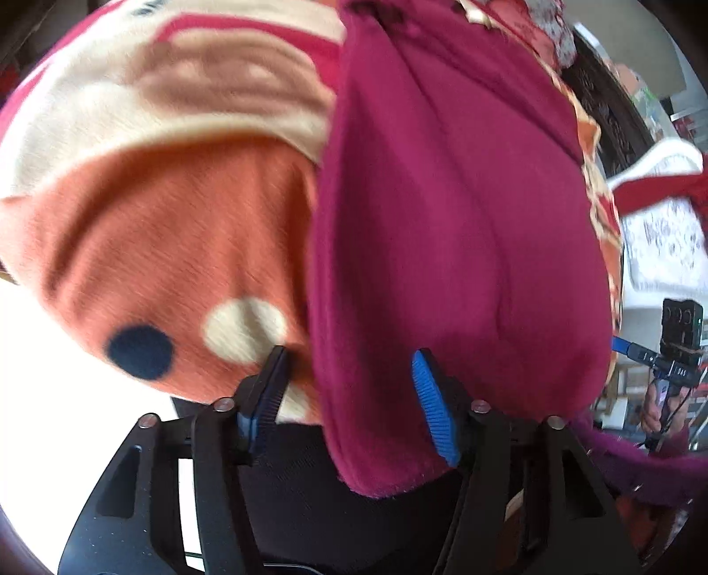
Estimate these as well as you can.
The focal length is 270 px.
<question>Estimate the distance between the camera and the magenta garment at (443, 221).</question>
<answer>About 136 millimetres</answer>
